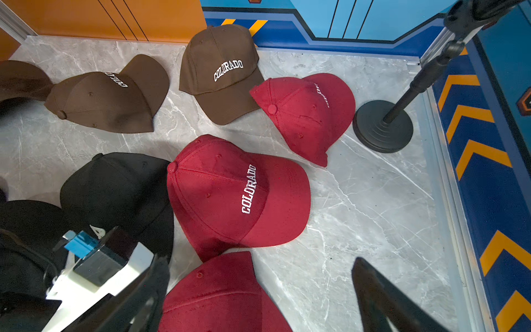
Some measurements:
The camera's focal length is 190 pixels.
Measured sideways from the fingers, the position of the black microphone stand at pixel (382, 126) is 24.5 centimeters to the right.
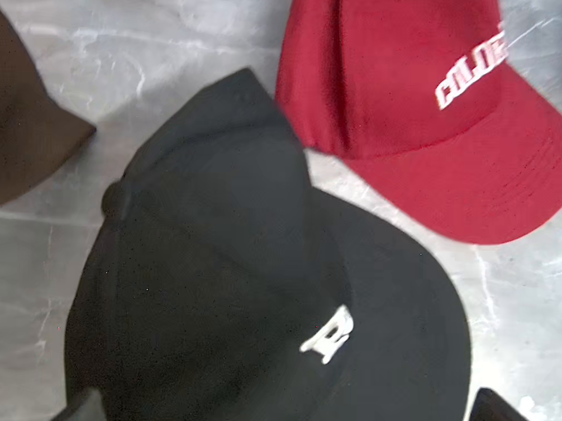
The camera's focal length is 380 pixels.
Measured sideways from the fingers, the position of the black cap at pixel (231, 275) is 2.3 centimeters to the left.
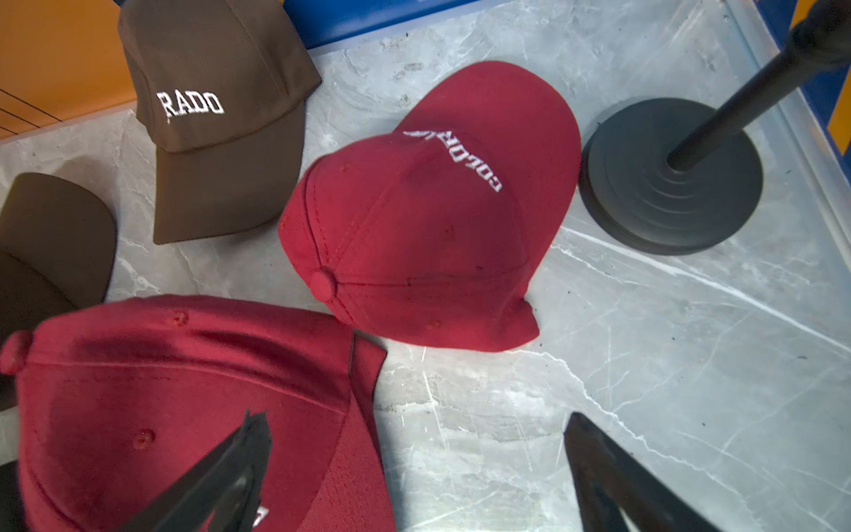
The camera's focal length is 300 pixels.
Measured sideways from the fingers, the position of the microphone stand at pixel (667, 180) is 17.5 centimeters to the right.
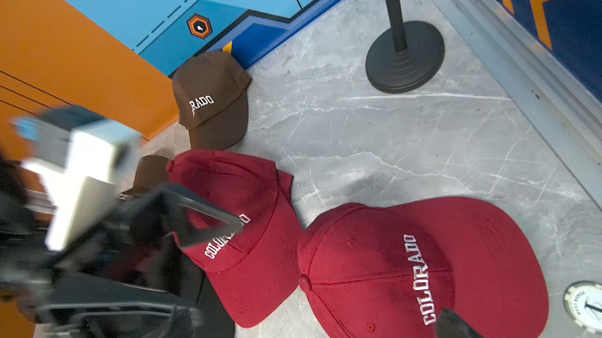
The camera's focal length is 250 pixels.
Measured sideways from the fingers, the position of the poker chip is 25.3 centimeters to the right.
